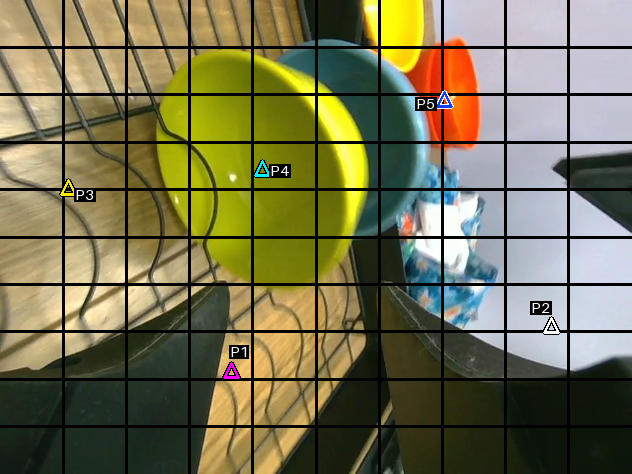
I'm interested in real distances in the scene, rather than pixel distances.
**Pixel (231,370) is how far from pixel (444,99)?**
Around 30.7 cm.

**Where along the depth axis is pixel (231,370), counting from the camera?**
Around 26.5 cm.

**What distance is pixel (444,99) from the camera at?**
Around 36.9 cm.

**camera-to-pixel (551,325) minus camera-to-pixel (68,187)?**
Around 49.9 cm.

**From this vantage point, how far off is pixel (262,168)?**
Around 19.8 cm.

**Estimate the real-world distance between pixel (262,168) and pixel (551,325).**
Around 67.6 cm.

